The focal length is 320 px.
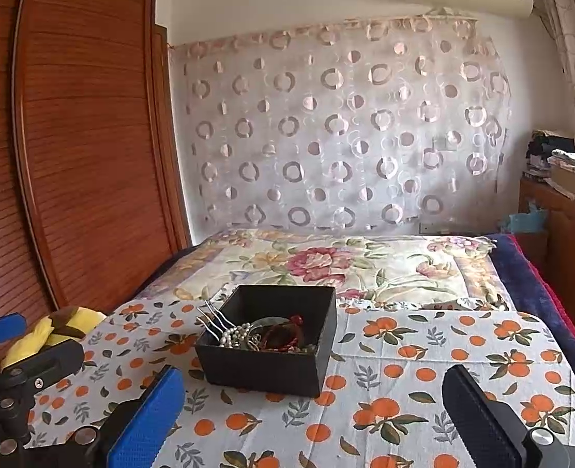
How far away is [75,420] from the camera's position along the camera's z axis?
0.26 meters

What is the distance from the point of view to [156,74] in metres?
1.28

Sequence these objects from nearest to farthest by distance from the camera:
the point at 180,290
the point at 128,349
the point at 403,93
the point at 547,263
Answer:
the point at 128,349 → the point at 180,290 → the point at 547,263 → the point at 403,93

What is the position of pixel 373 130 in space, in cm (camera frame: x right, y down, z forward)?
(54.5, -69.6, 197.0)

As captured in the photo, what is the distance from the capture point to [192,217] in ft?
8.16

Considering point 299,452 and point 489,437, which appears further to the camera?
point 299,452

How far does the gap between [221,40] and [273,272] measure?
1826 mm

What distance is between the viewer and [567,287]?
1.17 m

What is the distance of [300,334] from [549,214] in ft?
6.07

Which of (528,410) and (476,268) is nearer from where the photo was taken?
(528,410)

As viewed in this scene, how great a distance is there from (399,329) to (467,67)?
6.735 ft

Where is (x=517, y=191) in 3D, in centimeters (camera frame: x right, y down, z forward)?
(157.2, -35.5, 177.7)

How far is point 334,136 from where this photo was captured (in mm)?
2046

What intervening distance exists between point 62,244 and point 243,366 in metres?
0.89

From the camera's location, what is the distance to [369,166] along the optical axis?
205.4cm

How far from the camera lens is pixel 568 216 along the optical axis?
3.895ft

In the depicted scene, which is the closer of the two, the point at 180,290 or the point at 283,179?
the point at 180,290

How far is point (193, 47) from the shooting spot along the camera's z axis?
81.21 inches

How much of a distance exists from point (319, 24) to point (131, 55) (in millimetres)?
1298

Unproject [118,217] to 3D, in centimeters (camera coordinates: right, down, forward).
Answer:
(-65.6, -8.3, 111.6)

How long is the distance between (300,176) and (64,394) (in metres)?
2.02

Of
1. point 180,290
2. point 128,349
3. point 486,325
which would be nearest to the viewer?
point 486,325

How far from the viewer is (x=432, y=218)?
6.656ft
